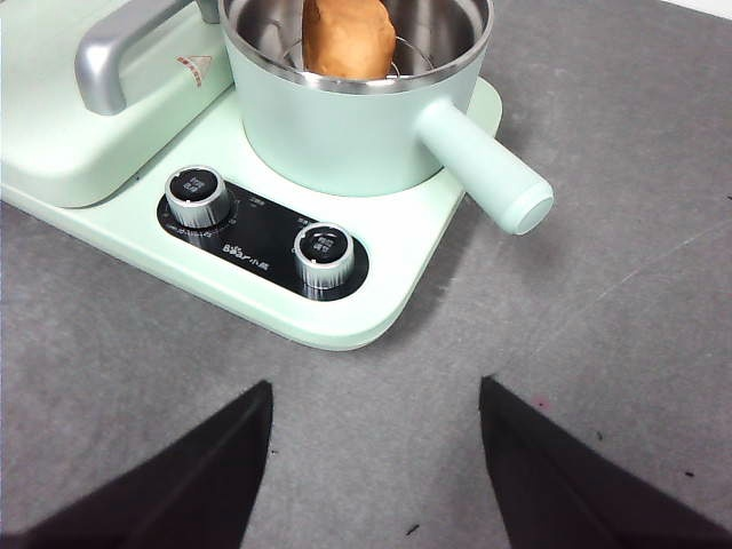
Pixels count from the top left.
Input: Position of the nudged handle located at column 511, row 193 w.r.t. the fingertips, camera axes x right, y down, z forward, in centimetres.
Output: (6.5, -6.8, 12.8)
